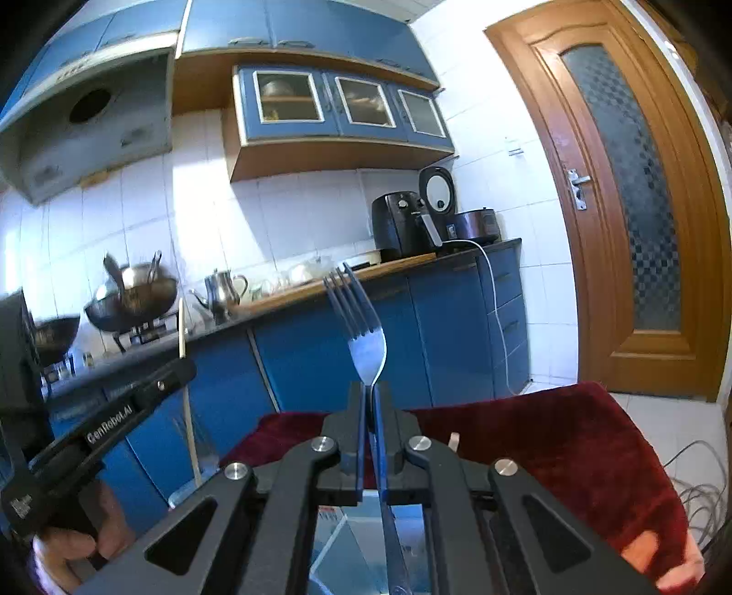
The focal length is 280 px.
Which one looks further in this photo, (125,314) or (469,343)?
(469,343)

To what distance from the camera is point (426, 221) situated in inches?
39.94

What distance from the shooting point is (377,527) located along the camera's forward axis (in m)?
0.14

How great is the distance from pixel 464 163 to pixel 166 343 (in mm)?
1523

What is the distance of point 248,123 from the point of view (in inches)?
27.85

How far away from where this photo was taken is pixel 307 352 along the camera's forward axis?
64.7 cm

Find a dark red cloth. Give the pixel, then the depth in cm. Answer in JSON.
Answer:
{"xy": [572, 440], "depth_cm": 22.8}

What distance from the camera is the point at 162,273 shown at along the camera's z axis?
59.5cm

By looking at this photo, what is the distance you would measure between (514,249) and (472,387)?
71.1 centimetres

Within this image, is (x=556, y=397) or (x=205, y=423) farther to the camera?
(x=205, y=423)

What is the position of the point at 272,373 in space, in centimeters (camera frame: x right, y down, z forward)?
(-21.2, 12.7, 59.8)

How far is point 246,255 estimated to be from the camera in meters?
1.03

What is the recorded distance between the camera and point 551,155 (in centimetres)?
88.2

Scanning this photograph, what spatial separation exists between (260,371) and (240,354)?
0.06 metres

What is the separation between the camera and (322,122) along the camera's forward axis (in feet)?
2.79

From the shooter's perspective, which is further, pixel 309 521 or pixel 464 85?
pixel 464 85

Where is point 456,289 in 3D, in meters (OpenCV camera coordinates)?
(0.317, -0.099, 0.949)

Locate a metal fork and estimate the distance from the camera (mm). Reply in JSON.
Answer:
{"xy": [364, 339], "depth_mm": 140}

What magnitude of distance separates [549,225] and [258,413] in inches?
53.21
